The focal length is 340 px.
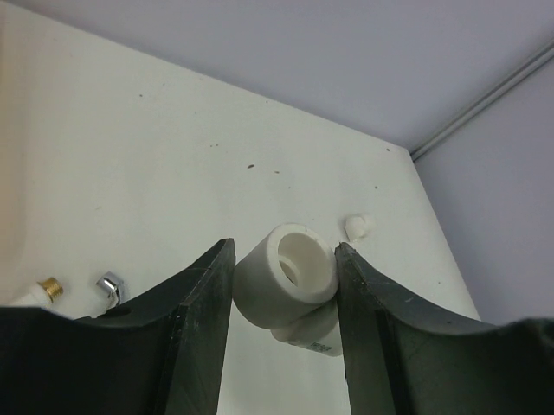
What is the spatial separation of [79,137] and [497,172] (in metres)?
0.831

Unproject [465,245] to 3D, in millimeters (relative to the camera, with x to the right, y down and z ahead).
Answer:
(442, 92, 808)

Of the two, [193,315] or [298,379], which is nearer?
[193,315]

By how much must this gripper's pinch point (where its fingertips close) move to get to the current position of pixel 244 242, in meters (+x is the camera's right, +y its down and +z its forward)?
(-0.054, 0.031, 0.338)

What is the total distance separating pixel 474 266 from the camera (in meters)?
0.781

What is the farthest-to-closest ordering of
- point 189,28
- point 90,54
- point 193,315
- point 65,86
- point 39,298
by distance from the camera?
point 189,28 > point 90,54 > point 65,86 > point 39,298 > point 193,315

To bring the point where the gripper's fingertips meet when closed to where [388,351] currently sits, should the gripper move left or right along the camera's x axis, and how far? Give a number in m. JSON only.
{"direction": "right", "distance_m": 0.021}

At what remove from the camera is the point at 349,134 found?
806 mm

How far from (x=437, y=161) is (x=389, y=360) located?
94.8 cm

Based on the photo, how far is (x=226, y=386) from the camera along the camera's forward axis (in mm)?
374

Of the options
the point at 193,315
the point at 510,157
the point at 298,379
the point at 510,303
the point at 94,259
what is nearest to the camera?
the point at 193,315

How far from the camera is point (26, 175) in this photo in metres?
0.375

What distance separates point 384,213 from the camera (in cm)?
71.6

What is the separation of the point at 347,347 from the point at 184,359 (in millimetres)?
58

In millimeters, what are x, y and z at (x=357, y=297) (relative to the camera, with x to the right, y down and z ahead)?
(22, 26, 98)

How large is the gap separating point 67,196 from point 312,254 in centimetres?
36.2

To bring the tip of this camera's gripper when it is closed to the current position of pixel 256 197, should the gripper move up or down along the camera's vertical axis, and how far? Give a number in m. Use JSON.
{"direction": "up", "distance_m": 0.036}

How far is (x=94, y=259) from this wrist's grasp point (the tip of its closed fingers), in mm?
303

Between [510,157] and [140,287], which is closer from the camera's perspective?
[140,287]

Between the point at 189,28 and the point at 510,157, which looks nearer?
the point at 189,28

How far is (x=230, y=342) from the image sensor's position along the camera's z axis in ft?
1.318

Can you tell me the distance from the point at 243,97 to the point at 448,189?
1.885ft

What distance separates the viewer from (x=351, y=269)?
11.0 cm

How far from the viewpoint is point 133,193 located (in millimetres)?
433

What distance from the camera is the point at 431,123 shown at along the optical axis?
87.0cm

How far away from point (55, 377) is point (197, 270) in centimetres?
6.7

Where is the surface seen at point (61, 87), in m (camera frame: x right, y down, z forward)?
(-0.300, -0.164, 0.454)
